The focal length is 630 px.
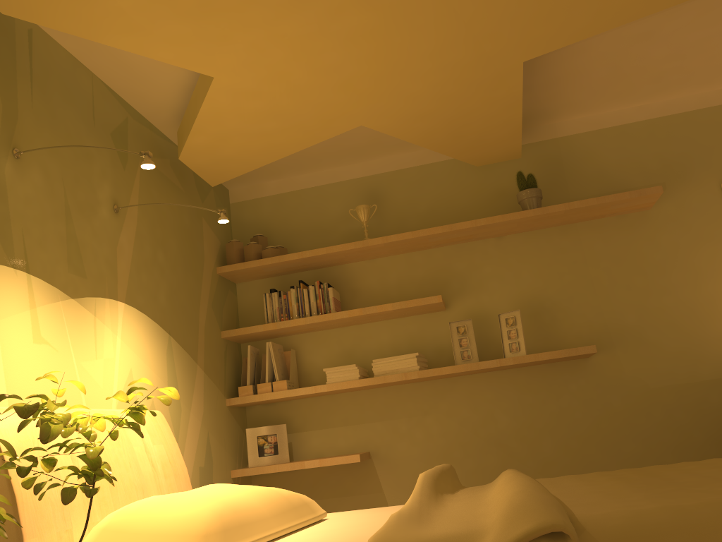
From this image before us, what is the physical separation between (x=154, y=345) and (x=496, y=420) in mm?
1938

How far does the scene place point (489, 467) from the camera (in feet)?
11.6

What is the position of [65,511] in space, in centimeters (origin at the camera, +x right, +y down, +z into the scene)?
(-90, 73, 190)

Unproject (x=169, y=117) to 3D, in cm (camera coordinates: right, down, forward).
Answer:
(-101, -81, 328)

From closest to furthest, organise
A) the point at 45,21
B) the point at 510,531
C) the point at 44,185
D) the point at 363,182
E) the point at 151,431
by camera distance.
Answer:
the point at 510,531
the point at 45,21
the point at 44,185
the point at 151,431
the point at 363,182

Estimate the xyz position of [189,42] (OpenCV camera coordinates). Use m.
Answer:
(-0.64, -0.85, 2.33)

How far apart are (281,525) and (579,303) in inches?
90.7

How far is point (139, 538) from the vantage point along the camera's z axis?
1793 mm

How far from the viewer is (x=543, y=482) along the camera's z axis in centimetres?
227

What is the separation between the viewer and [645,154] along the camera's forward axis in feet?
12.4

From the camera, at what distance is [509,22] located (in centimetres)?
245

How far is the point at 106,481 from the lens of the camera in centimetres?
215

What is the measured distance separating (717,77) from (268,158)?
263 centimetres

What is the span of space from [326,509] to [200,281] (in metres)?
1.53

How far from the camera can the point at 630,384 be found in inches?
138

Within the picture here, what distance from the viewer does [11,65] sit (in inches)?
90.2

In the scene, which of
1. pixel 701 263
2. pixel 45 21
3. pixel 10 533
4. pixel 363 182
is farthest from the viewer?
pixel 363 182

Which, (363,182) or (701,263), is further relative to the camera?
(363,182)

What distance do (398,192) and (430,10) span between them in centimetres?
177

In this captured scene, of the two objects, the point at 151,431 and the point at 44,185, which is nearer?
the point at 44,185

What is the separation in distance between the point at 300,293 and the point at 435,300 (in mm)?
820

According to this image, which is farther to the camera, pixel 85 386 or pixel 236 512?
pixel 85 386

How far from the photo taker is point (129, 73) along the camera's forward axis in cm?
287
